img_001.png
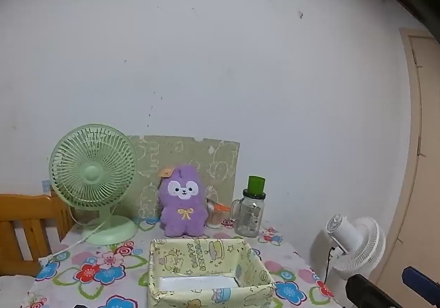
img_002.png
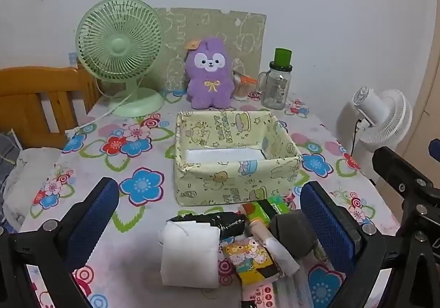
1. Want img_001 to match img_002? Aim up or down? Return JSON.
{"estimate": "down"}
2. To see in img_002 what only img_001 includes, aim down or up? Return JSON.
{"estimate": "up"}
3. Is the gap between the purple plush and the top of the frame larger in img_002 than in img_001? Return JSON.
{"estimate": "no"}
